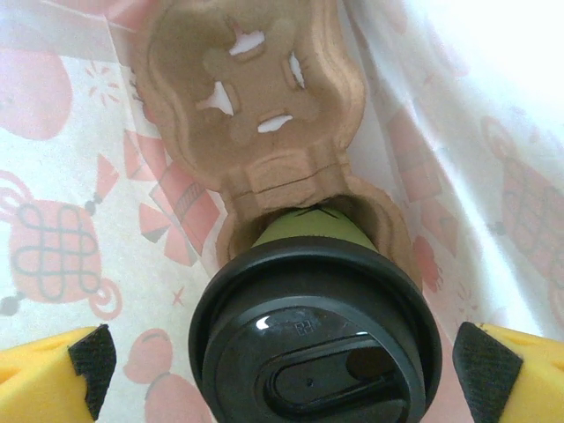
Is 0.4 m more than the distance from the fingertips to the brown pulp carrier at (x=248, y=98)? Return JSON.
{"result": true}
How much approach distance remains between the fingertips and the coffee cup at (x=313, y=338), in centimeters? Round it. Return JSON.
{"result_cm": 1}
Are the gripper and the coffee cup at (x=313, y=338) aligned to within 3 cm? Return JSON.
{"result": true}
